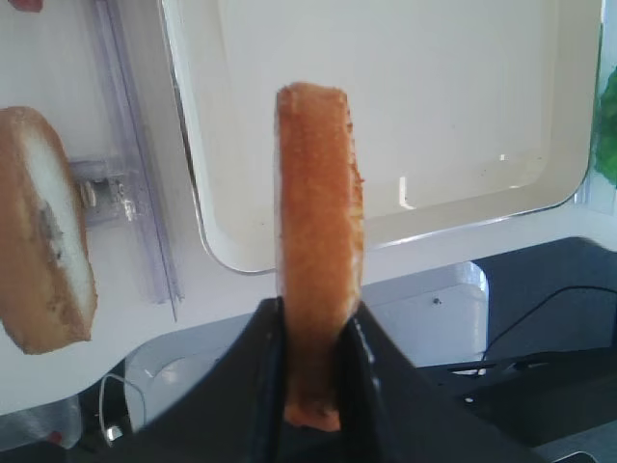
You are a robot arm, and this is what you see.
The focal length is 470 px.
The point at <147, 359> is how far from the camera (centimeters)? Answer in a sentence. Looking through the camera, the point at <147, 359> is about 30.7 centimeters away.
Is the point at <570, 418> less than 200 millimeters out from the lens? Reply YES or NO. NO
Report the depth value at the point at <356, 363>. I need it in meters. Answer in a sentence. The distance from the camera to the point at <356, 363> is 0.090 meters.
